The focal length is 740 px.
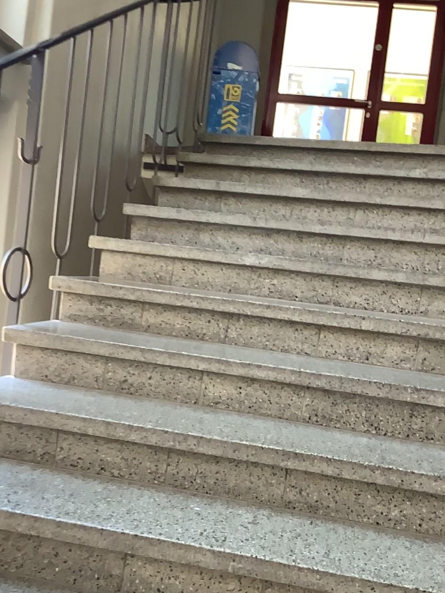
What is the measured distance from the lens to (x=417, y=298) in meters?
2.61

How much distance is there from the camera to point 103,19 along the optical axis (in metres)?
2.90

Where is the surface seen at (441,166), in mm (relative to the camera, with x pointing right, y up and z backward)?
(1048, 623, -3578)

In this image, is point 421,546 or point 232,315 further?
point 232,315

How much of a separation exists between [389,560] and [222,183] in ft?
7.49

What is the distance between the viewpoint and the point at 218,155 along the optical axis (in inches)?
150

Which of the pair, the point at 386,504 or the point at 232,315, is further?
the point at 232,315

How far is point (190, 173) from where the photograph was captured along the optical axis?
371cm

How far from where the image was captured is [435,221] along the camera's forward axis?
10.1 ft

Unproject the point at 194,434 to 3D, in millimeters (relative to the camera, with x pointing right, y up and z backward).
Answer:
(-73, -360, -1935)

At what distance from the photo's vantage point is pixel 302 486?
1.86 m

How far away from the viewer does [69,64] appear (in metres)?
3.22

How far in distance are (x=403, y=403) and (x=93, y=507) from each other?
92cm

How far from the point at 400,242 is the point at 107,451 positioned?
5.10ft

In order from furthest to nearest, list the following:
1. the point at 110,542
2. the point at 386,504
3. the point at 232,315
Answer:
the point at 232,315 → the point at 386,504 → the point at 110,542

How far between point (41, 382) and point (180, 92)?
2.02 metres

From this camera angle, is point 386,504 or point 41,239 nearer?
point 386,504

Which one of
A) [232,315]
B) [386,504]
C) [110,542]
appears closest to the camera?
[110,542]

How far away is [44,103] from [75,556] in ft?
6.62

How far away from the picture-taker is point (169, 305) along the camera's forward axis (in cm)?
258

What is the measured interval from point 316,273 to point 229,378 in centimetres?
71

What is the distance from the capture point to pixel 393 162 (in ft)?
11.6

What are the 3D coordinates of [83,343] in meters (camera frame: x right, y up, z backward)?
(-0.43, -0.15, -2.28)
